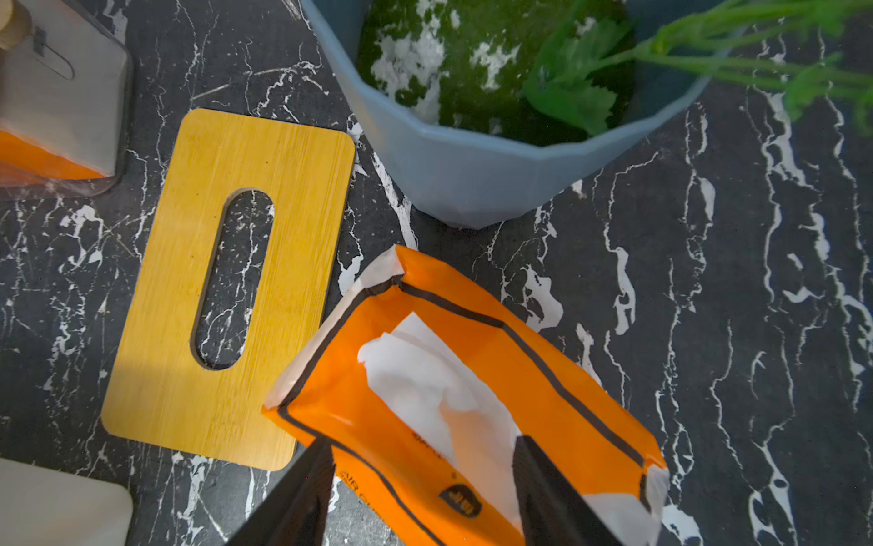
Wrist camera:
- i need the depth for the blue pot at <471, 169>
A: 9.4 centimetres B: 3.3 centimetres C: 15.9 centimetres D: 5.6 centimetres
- A
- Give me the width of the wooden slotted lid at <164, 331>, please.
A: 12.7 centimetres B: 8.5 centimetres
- A
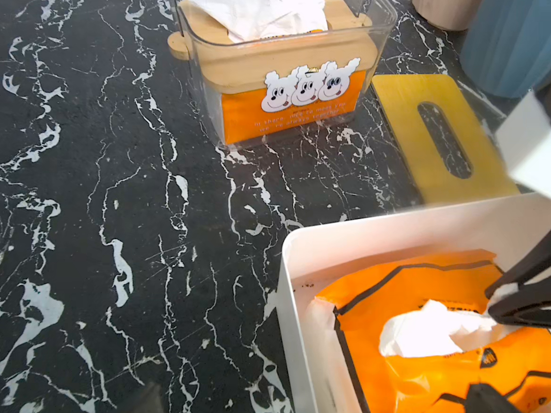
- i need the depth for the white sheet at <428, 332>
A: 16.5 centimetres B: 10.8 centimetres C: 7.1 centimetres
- A
